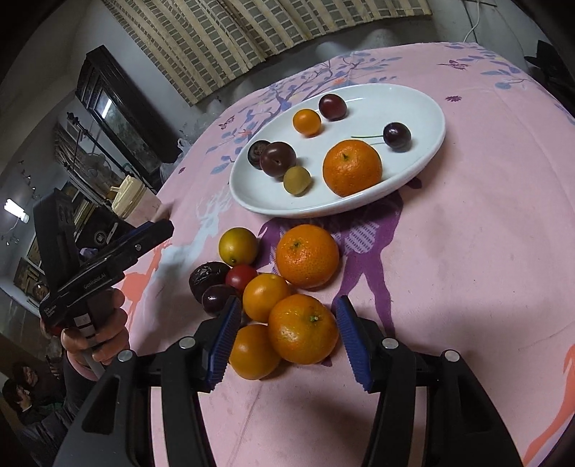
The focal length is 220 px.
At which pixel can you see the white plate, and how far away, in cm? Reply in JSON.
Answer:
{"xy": [424, 108], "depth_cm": 17.4}

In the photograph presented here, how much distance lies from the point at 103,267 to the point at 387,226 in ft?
0.71

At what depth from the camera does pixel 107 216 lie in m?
3.26

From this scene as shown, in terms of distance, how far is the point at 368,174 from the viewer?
13.7 cm

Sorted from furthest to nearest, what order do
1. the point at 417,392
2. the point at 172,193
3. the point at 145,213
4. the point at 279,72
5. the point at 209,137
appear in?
the point at 279,72 → the point at 209,137 → the point at 172,193 → the point at 145,213 → the point at 417,392

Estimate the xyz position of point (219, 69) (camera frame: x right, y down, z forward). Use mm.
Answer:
(-393, -987, 906)

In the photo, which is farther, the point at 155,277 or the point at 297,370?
the point at 155,277

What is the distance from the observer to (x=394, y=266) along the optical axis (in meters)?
0.14

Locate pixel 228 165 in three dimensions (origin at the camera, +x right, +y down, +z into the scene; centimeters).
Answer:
(-11.2, -14.8, 38.1)

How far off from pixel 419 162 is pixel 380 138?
101 mm

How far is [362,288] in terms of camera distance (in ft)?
0.47

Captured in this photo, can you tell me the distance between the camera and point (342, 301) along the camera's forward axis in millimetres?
109

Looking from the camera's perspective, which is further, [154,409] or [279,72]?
[279,72]

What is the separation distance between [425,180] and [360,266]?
0.316 feet

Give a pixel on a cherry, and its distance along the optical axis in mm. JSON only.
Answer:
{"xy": [396, 135], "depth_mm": 170}

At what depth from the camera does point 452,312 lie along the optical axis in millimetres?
101

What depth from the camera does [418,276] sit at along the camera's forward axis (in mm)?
126

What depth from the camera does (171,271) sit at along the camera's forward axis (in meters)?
0.28

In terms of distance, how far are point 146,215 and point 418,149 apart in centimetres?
44.3
